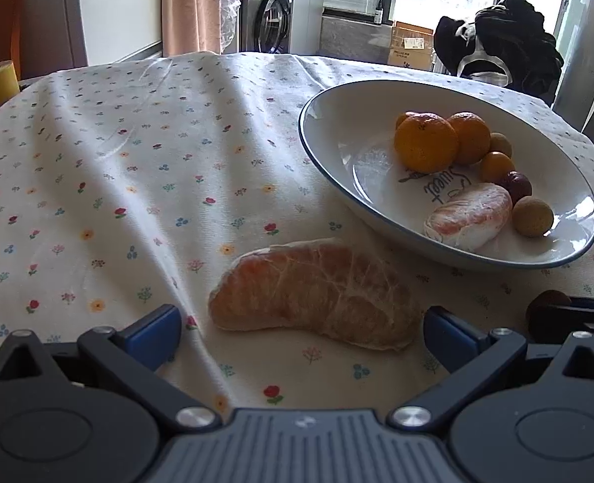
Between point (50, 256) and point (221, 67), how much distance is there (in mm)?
271

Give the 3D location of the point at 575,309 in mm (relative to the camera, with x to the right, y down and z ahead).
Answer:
(125, 33, 130)

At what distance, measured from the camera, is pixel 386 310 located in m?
0.153

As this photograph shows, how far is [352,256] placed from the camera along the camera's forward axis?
163 mm

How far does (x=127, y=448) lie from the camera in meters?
0.049

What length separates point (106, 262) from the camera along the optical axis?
0.552 ft

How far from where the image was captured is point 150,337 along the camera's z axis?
0.373 ft

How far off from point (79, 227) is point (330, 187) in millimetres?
155

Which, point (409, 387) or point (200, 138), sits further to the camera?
point (200, 138)

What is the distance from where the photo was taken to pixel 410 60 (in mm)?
2111

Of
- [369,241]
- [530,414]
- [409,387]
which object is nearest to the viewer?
[530,414]

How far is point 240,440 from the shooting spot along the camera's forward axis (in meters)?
0.053

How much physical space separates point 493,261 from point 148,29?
1.121 m

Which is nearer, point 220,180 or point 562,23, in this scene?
point 220,180

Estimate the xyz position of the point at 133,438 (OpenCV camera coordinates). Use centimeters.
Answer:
(-2.8, 3.4, 5.2)

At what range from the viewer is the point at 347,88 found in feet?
0.862

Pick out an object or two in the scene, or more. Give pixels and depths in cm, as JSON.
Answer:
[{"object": "tablecloth", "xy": [109, 188], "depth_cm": 20.0}, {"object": "peeled citrus segment", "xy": [315, 300], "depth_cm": 15.5}]

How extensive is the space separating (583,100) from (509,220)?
1184mm
